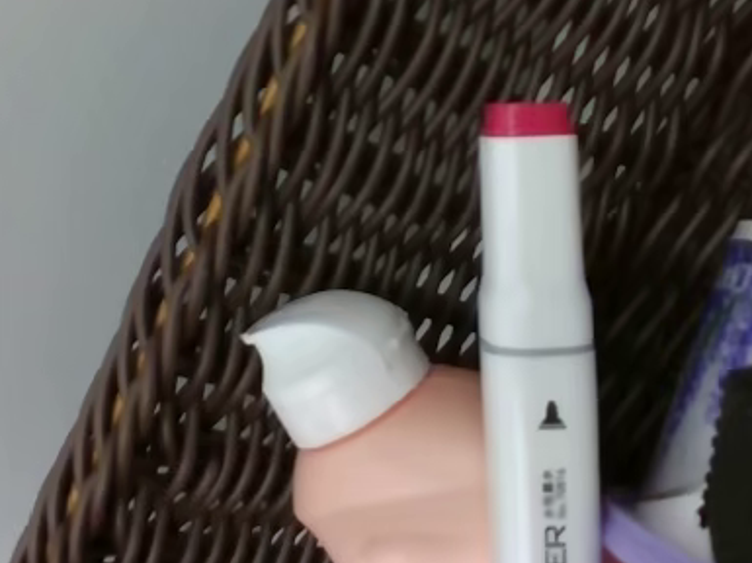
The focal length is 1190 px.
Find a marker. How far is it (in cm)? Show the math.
Location: (538, 335)
Edges: (481, 349), (592, 342)
Apparent size = √((592 − 481)² + (349 − 342)²) = 111 px
Actual size ≈ 1.8 cm
Distance = focal length × actual size ÷ apparent size = 1190 × 1.8 ÷ 111 = 19.3 cm
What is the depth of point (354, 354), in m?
0.22
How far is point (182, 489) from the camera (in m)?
0.25
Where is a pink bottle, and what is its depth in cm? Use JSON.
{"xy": [383, 472], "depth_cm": 21.9}
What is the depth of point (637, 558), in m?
0.18
